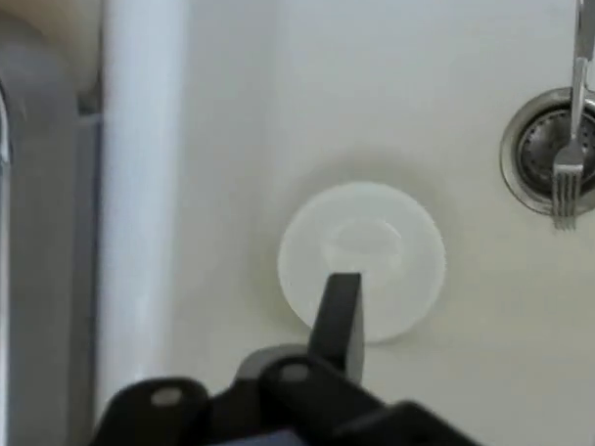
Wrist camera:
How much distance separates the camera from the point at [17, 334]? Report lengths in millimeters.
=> 566
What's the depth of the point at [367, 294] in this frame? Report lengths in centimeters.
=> 62.6
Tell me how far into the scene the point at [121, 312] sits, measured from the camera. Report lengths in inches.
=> 26.5
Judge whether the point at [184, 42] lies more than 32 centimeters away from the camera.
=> Yes
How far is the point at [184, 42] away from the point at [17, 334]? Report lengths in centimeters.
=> 26.0
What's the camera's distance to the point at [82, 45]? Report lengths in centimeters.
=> 65.6
